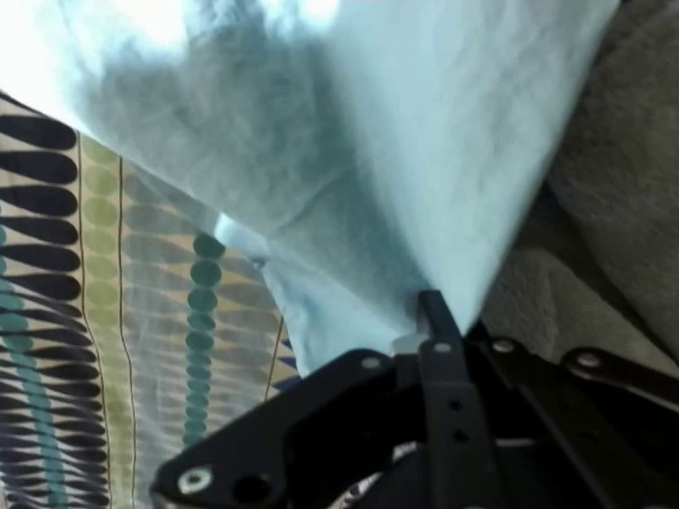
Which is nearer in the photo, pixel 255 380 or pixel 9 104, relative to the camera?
pixel 9 104

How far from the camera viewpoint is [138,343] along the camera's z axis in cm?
35.2

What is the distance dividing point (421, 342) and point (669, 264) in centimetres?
17.1

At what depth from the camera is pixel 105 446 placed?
1.447 ft

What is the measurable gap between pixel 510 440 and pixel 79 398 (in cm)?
38.3

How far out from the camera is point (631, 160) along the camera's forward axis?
0.201m

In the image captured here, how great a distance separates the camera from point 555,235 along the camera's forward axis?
0.783 ft

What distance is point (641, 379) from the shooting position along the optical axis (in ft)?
0.362

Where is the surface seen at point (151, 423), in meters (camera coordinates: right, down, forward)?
(-0.149, 0.135, 0.415)

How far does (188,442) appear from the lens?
0.428 m

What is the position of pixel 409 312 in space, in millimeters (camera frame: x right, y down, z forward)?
(24, 20, 175)

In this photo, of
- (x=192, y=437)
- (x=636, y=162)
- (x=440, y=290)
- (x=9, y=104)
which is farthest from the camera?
(x=192, y=437)

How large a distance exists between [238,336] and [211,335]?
18mm

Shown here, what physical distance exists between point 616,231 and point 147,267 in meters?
0.247

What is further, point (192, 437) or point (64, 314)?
point (192, 437)

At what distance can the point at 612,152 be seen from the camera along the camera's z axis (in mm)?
200

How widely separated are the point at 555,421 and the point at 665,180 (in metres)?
0.157

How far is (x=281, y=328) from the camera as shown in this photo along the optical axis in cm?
33.1

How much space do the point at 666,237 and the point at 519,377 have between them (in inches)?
6.21

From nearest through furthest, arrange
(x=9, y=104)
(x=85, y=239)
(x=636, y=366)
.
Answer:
(x=636, y=366) < (x=9, y=104) < (x=85, y=239)

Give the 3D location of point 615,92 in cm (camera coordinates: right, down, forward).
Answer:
(10.0, -5.9, 18.5)

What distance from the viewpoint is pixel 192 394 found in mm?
386
